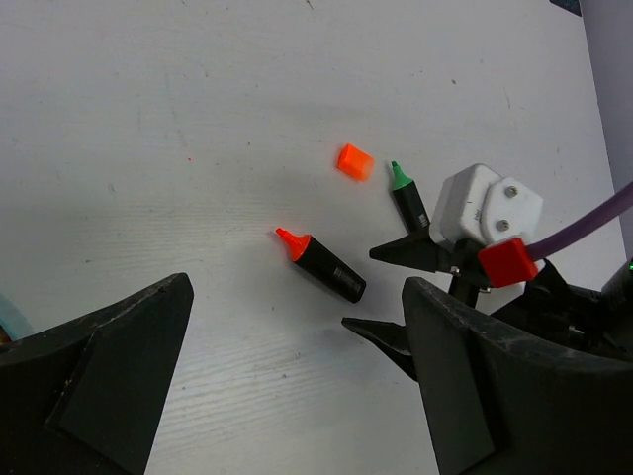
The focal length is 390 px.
lateral offset of the orange cap located at column 354, row 162 from the gripper fingers, in cm?
right: 4.6
the depth at the orange cap located at column 354, row 162, in cm?
36.4
What's the left-right separation from the fingertips to the green-tipped marker located at column 406, row 192, in cm?
right: 10.1
